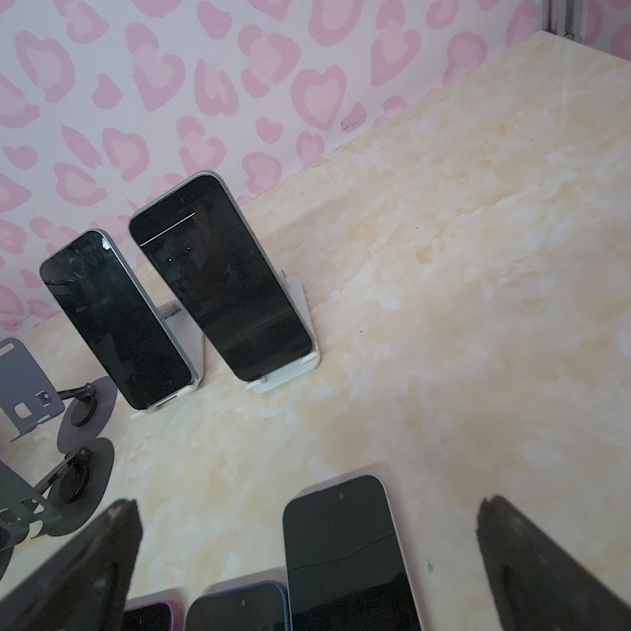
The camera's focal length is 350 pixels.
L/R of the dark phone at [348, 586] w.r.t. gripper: right
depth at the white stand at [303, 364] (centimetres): 28.8
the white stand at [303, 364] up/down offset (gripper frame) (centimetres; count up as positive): -7.2
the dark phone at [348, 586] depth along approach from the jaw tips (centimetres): 4.9
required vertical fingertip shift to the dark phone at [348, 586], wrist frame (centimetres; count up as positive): -11.9
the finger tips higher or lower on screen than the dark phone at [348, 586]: higher
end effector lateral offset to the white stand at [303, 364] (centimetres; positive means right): -0.3
